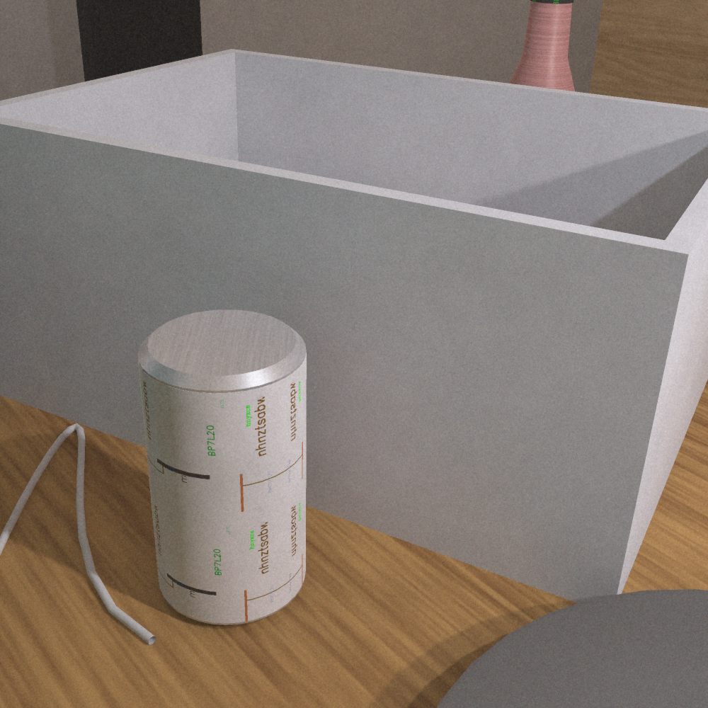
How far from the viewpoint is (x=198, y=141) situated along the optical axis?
65.7cm

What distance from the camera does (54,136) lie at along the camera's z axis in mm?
446

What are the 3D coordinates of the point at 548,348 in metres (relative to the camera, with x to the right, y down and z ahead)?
(0.078, -0.002, 0.362)

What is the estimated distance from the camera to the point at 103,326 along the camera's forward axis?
48.4 cm

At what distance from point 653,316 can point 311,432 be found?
0.177 m

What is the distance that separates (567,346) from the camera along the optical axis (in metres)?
0.358

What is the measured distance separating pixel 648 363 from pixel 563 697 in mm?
130

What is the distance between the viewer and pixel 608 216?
23.00 inches

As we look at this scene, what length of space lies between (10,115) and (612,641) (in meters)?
0.409

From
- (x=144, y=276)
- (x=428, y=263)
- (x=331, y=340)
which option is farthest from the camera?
(x=144, y=276)

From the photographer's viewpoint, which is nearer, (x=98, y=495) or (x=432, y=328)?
(x=432, y=328)

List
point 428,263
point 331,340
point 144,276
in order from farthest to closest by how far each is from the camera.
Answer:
1. point 144,276
2. point 331,340
3. point 428,263

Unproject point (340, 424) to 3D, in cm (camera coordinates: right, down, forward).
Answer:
(-0.7, 3.4, 43.1)

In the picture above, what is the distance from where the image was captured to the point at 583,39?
372.5 centimetres

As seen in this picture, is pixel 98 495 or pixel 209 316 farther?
pixel 98 495

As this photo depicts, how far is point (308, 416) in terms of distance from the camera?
43.9cm

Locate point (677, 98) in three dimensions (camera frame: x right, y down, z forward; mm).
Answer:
(828, -656, 2322)

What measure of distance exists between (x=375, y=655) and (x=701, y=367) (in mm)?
263

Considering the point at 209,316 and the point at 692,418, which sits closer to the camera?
the point at 209,316

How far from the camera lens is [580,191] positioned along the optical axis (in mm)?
586

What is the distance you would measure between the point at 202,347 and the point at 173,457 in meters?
0.044

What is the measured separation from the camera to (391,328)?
0.395 meters

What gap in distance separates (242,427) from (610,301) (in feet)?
0.481
